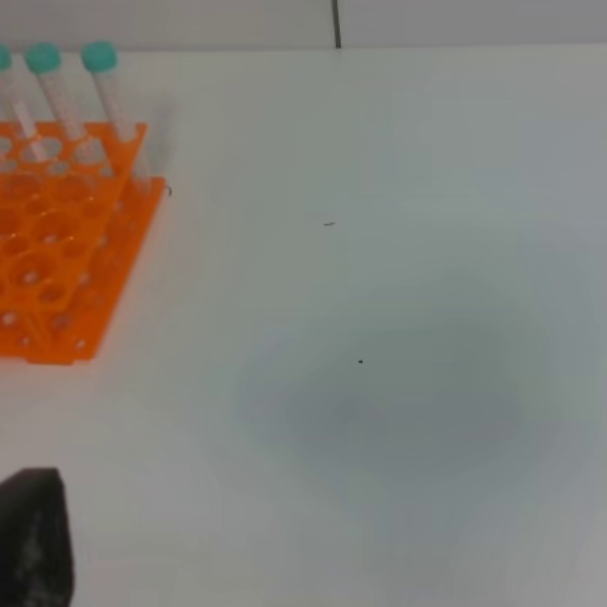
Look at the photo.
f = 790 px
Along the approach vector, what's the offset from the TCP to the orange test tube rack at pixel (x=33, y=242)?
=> 0.368 metres
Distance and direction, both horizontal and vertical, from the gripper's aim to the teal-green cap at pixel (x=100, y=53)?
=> 0.147 metres to the left, 0.040 metres up
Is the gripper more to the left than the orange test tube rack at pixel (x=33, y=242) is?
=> No
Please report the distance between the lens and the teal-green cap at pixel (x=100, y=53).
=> 0.471 metres
